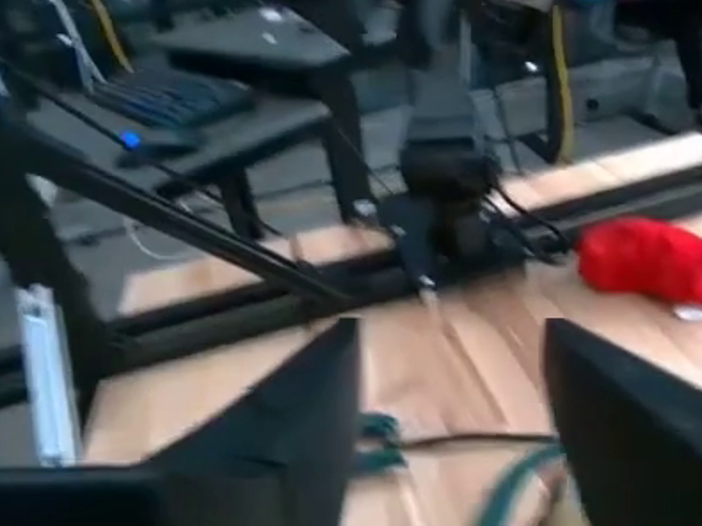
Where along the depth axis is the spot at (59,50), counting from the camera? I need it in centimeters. Around 309.5 centimetres.
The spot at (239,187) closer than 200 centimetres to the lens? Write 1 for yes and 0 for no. 1
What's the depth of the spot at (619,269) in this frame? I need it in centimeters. Around 48.1 centimetres.
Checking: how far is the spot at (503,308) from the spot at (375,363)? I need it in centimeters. Around 12.9 centimetres.
